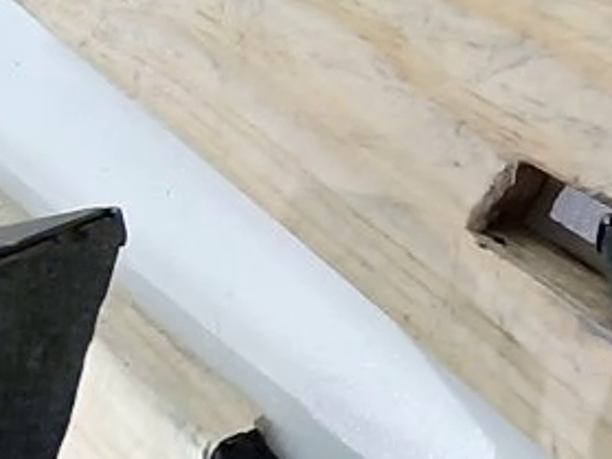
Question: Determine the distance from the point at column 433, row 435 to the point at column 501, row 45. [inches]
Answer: The straight-line distance between the point at column 433, row 435 and the point at column 501, row 45 is 2.8 in.

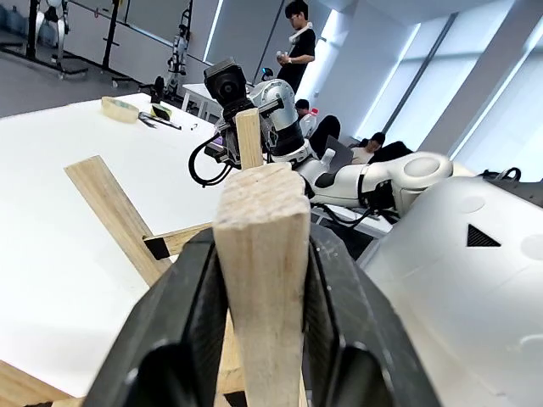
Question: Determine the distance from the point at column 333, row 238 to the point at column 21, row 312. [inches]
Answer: The straight-line distance between the point at column 333, row 238 and the point at column 21, row 312 is 14.4 in.

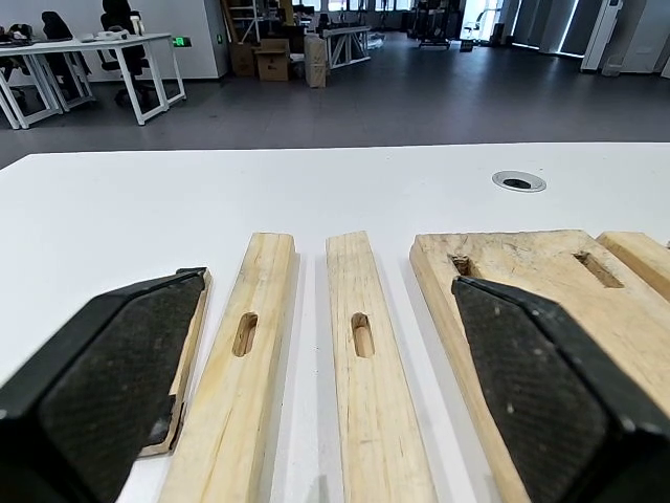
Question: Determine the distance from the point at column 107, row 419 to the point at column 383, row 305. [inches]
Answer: The straight-line distance between the point at column 107, row 419 and the point at column 383, row 305 is 6.2 in.

